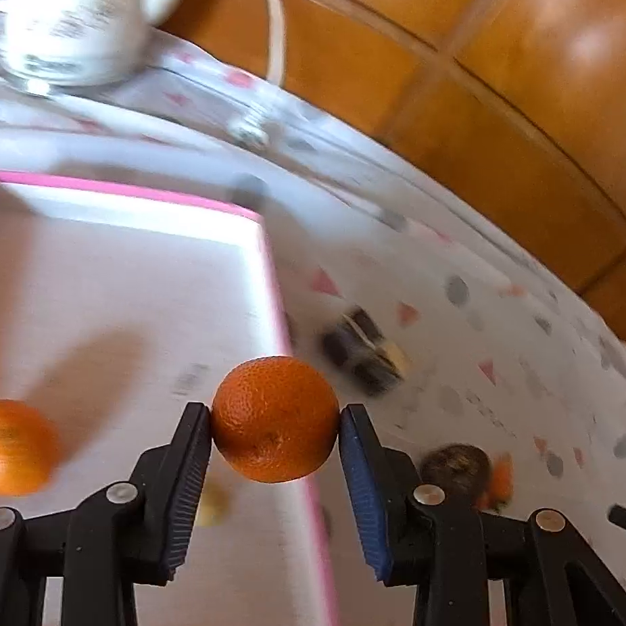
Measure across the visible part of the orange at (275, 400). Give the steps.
Actual size: about 3.7 cm
Edges: (275, 356), (275, 482)
Size in pixels = 482 - 356 = 126 px
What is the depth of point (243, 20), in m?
0.391
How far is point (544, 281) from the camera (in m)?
0.499
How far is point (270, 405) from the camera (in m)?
0.110
